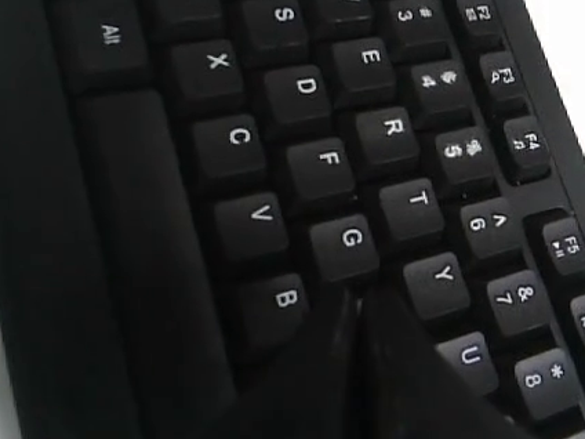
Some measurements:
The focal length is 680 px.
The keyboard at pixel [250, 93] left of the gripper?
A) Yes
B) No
A

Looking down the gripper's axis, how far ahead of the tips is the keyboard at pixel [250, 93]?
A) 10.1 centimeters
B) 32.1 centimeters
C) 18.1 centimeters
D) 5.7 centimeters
D

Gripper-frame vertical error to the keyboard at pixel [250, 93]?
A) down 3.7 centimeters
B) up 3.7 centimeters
B

